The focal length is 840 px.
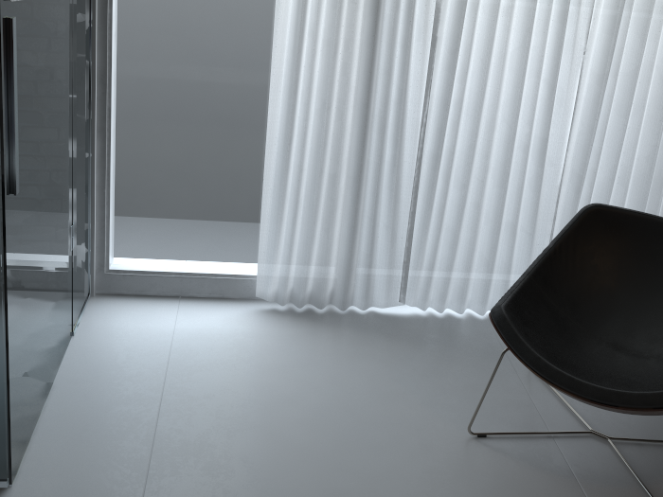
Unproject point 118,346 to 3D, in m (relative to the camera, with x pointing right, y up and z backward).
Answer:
(-0.77, -0.35, -3.13)

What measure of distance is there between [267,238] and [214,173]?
0.34 meters

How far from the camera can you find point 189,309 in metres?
3.45

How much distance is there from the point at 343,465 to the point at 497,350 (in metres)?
1.00

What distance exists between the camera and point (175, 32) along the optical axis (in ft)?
10.4

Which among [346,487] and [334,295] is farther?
[334,295]

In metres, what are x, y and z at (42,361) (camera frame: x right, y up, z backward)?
(-0.89, -0.34, -2.67)

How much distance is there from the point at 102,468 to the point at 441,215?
1623 millimetres

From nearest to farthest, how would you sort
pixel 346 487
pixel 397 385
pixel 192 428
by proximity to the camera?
pixel 346 487, pixel 192 428, pixel 397 385

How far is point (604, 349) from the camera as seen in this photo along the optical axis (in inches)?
110

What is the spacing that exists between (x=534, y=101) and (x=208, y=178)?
4.41ft

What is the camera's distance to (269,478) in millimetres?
2512

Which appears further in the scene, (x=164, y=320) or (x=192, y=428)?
(x=164, y=320)

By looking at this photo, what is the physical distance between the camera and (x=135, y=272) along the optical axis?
348cm

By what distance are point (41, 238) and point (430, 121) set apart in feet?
5.08

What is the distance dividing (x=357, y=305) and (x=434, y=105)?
2.96ft

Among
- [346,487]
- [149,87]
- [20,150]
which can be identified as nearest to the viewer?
[20,150]

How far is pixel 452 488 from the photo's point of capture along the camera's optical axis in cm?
254

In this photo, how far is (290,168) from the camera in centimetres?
330

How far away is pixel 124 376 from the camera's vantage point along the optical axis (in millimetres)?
2951

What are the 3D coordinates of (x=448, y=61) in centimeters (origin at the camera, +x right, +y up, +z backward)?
(45, 72, -317)

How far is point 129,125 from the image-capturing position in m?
3.30

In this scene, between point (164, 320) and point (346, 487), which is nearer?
point (346, 487)
